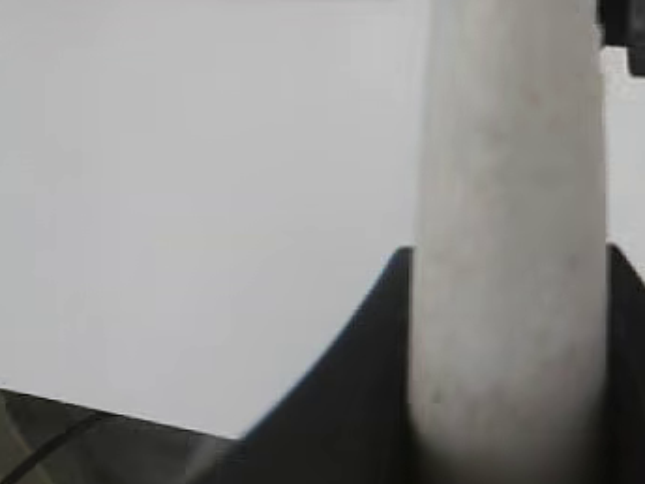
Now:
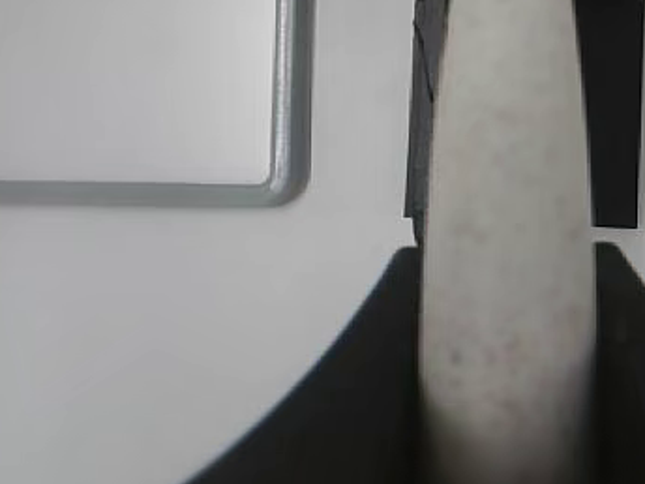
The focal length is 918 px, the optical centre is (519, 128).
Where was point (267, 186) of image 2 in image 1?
out of view
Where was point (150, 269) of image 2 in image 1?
[255, 60]
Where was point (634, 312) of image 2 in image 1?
on the gripper
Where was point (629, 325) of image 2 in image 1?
on the gripper
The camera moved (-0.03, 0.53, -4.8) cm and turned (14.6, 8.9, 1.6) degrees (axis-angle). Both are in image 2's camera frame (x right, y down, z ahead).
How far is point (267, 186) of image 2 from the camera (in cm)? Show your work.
Same point in image 1: out of view, so can't triangulate
Depth ≈ 31.4 cm
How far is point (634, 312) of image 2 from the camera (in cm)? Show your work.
Same point in image 1: it moves with the camera, so can't triangulate
Depth ≈ 9.7 cm
